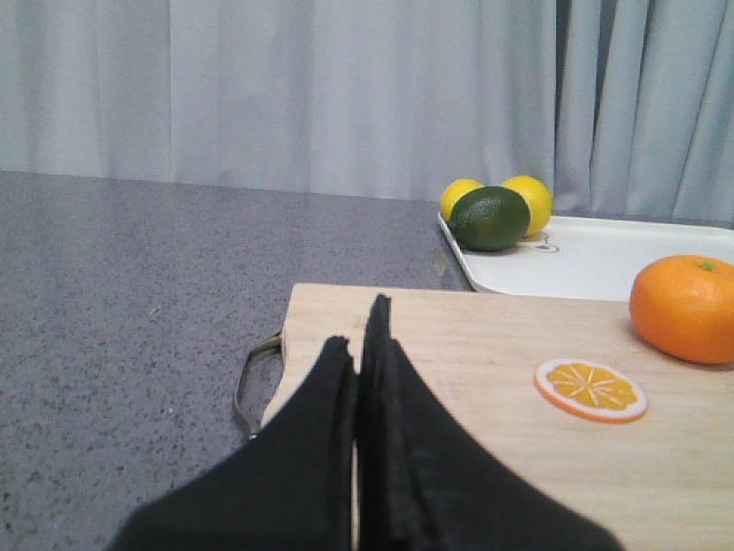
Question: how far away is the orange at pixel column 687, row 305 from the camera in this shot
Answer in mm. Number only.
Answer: 336

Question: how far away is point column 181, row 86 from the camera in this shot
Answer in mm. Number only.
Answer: 710

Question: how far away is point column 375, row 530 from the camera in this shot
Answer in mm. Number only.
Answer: 76

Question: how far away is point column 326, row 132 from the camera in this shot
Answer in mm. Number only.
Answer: 744

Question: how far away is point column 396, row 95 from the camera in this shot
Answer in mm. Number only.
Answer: 735

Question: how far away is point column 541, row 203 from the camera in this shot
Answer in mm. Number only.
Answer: 608

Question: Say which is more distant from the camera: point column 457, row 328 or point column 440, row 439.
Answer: point column 457, row 328

